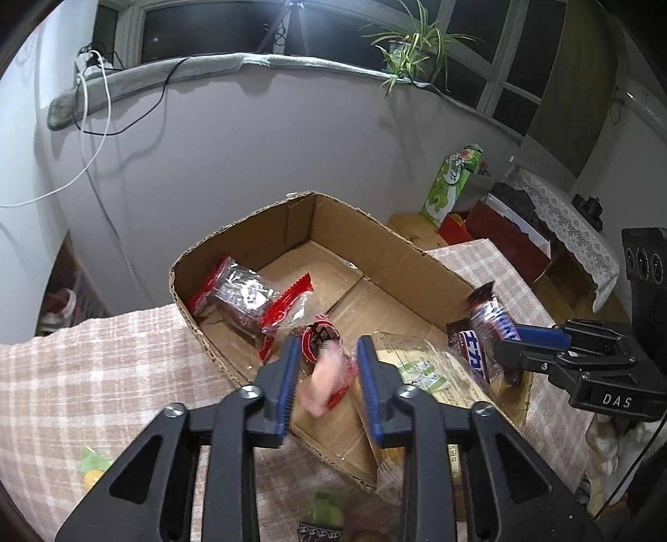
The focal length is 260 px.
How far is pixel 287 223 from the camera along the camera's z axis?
23.3 cm

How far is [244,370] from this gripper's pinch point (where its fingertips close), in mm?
77

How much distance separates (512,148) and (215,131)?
1.090m

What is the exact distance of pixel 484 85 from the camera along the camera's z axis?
4.063 feet

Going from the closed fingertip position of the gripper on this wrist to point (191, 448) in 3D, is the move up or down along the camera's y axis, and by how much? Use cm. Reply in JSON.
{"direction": "down", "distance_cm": 1.8}

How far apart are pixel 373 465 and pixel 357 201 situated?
0.665 meters

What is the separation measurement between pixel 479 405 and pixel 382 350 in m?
0.082

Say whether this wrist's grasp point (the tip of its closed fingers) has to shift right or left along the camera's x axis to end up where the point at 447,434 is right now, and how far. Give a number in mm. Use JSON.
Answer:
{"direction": "right", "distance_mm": 37}

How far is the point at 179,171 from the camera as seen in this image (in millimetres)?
432

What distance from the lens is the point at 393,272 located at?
0.765ft

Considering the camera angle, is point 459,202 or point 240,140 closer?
point 240,140

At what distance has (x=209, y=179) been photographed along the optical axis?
477 millimetres

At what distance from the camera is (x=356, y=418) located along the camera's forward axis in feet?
0.536

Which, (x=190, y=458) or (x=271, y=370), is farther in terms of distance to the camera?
(x=271, y=370)

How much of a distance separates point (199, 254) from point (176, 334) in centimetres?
7.1

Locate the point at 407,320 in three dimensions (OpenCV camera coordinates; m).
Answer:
(0.073, 0.040, 0.229)

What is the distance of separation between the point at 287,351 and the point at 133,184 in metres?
0.537

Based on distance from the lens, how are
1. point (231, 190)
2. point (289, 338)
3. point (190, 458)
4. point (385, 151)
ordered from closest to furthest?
point (190, 458) → point (289, 338) → point (231, 190) → point (385, 151)

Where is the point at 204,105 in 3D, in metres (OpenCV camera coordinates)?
(-0.233, -0.321, 0.358)

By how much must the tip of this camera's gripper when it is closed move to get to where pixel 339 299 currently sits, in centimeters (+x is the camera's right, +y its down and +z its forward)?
(1.0, -1.5, 9.7)

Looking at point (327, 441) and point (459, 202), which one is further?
point (459, 202)

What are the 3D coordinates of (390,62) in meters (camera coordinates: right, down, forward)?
(0.124, -0.431, 0.369)

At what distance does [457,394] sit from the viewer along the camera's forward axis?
0.119 m

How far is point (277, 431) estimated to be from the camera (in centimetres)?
6.4

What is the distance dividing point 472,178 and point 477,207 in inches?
4.25

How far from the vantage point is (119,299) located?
0.567 meters

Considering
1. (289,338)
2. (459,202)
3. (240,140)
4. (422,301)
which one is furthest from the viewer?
(459,202)
